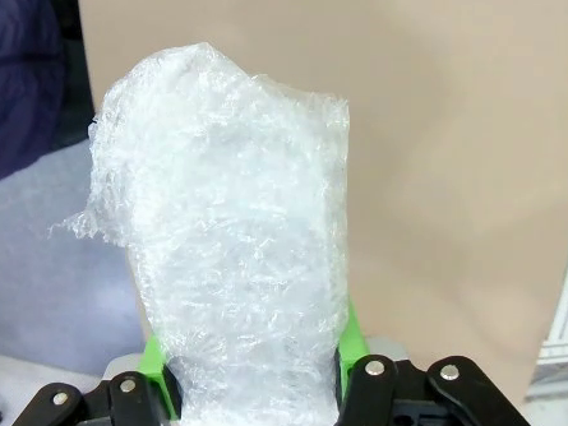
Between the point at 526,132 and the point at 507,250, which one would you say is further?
the point at 507,250

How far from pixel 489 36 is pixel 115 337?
77.55 inches

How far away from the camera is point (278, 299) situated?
117 mm

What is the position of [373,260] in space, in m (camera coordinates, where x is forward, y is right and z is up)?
(0.567, 0.111, -0.059)

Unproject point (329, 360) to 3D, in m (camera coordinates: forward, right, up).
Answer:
(0.124, 0.013, -0.041)

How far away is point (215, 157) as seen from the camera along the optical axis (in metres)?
0.107

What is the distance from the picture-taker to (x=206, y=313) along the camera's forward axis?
4.67 inches

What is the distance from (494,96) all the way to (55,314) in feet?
6.945

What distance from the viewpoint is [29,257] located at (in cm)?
188.6

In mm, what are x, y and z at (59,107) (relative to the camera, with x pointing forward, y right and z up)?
(617, -330, 153)

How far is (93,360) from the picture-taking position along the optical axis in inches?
81.48

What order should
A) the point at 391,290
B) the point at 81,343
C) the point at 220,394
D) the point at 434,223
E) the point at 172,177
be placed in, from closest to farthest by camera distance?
the point at 172,177
the point at 220,394
the point at 434,223
the point at 391,290
the point at 81,343

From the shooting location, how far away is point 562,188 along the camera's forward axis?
0.493 m

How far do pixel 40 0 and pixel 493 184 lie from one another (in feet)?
2.117

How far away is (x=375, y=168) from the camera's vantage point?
517 millimetres

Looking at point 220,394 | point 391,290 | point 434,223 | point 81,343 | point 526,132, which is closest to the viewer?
point 220,394

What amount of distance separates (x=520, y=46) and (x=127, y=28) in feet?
1.448

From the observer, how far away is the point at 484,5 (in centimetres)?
42.3

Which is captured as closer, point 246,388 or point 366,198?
point 246,388

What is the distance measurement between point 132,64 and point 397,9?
305 millimetres

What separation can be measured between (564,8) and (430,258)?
0.336 m

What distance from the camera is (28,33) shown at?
0.528m
